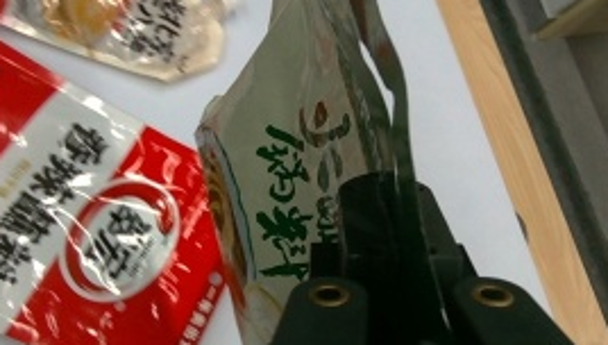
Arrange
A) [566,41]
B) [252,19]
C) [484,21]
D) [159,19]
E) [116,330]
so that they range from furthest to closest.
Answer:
[566,41] > [484,21] > [252,19] > [159,19] > [116,330]

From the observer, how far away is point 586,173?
1.416m

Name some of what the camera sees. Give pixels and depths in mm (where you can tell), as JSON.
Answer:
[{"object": "pouch", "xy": [311, 164]}, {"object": "red bag", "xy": [39, 219], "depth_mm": 312}]

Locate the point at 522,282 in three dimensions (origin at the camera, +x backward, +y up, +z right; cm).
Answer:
(-44.1, -10.2, 20.3)

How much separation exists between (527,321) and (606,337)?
0.532 m

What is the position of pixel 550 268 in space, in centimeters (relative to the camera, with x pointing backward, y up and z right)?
(-48.3, -9.8, 25.1)

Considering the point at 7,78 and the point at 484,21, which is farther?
the point at 484,21

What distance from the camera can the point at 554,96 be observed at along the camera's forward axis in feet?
4.807

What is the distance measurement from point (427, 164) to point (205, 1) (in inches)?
9.16

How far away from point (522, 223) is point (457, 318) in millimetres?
466

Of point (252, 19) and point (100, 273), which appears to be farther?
point (252, 19)

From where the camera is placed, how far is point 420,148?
1.453ft

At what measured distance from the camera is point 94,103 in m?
0.347

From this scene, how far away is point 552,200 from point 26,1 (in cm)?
50.5

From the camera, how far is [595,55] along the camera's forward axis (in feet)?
5.258

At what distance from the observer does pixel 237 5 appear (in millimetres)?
411

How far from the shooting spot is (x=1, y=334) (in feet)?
0.953

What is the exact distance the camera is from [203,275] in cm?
32.6
